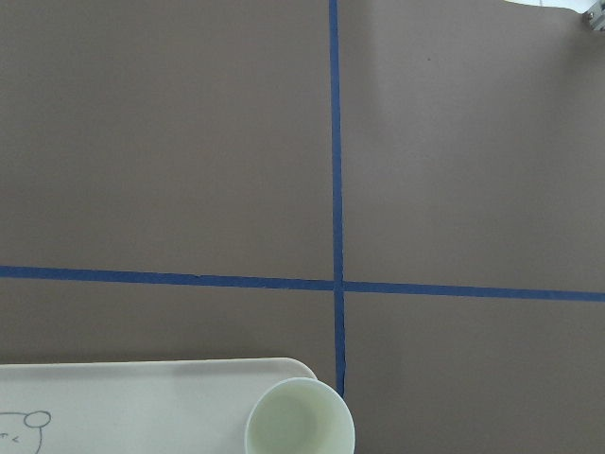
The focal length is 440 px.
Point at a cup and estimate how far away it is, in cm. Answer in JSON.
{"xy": [301, 416], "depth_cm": 38.0}
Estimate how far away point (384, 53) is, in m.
0.524
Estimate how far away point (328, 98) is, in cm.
48.9
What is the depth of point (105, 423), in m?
0.350
